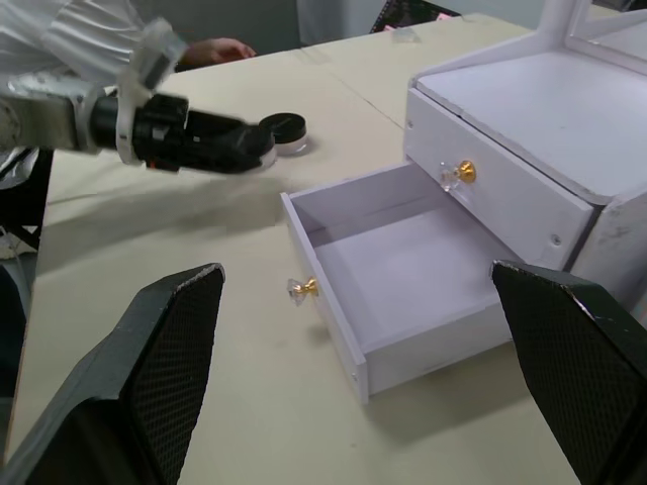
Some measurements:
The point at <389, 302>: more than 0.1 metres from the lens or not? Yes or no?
Yes
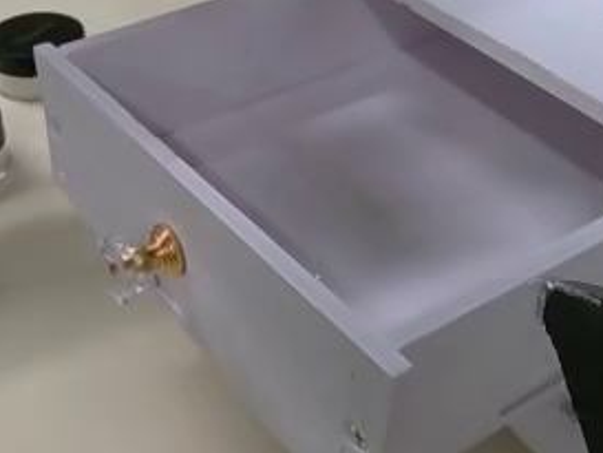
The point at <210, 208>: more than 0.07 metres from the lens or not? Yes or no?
Yes
